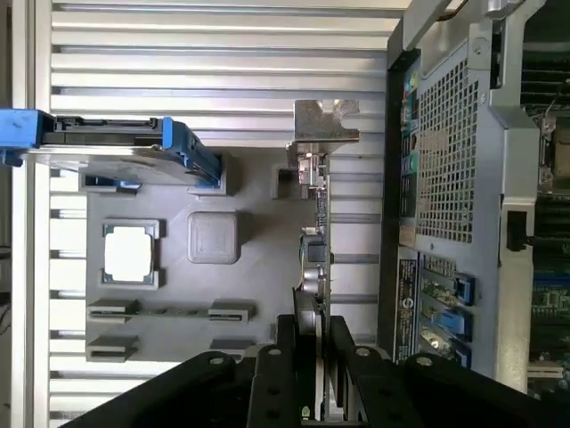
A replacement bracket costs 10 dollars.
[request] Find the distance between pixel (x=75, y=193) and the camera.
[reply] 34.0 centimetres.
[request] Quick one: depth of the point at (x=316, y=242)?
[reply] 15.0 centimetres.
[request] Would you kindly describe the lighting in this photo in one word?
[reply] Bright
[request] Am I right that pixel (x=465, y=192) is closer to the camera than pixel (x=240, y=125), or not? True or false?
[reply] True.
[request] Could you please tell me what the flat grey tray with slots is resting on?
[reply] Ridged metal slats
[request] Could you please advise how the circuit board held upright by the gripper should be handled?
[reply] Gently, by its edges
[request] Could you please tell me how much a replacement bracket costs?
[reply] A replacement bracket costs 10 dollars.
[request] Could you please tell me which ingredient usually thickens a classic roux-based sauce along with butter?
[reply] Wheat flour
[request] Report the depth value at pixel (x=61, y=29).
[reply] 34.4 centimetres.
